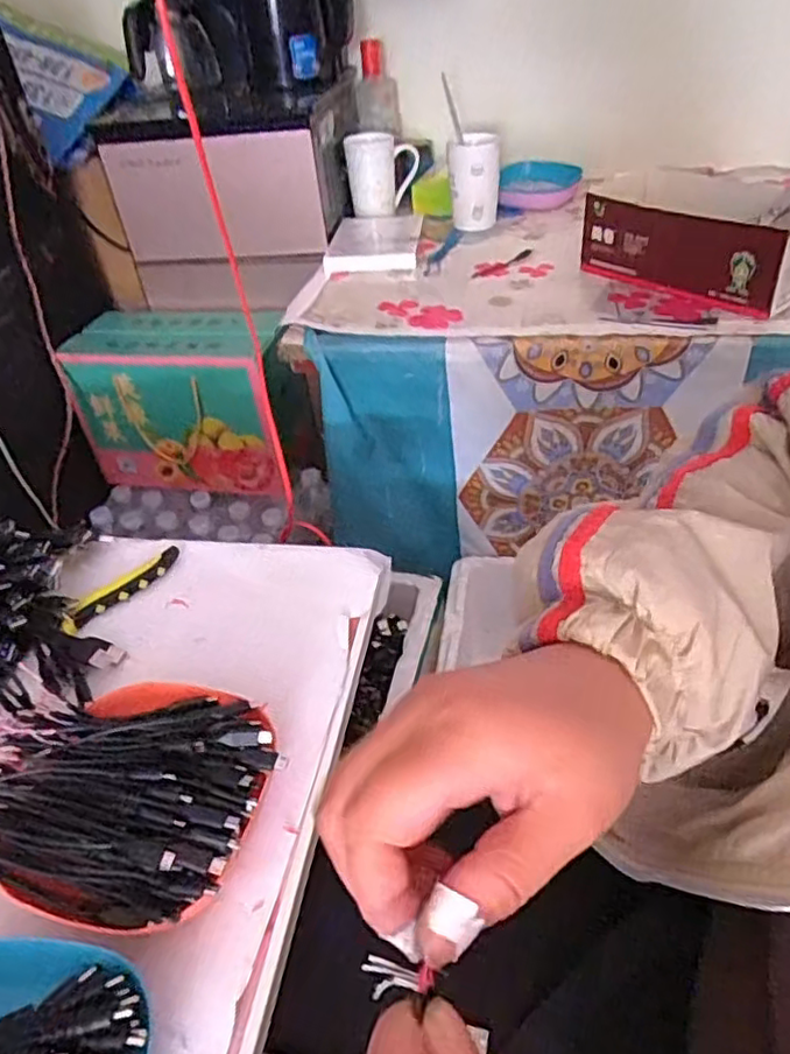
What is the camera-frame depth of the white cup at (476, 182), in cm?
105.5
